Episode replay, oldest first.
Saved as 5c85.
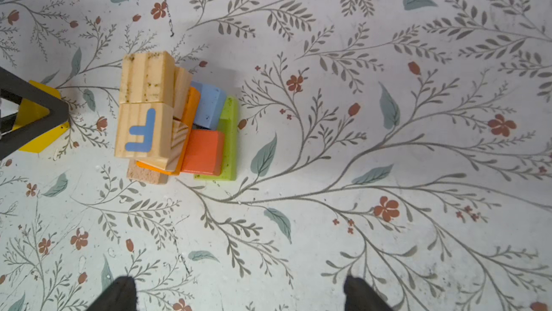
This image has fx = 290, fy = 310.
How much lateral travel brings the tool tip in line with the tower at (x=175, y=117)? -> left by 4.0cm
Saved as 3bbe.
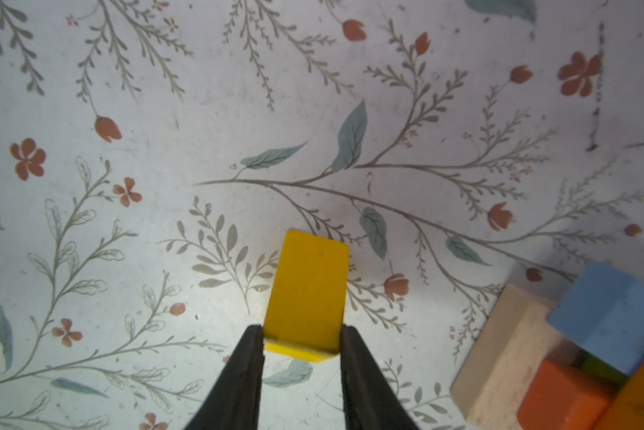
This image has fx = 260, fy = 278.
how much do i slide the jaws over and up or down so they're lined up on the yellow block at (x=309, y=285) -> right by 0.4cm / up by 1.3cm
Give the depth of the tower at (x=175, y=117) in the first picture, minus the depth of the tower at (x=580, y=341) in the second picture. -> 9.5cm
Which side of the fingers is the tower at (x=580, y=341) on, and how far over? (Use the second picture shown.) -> right by 10.1cm
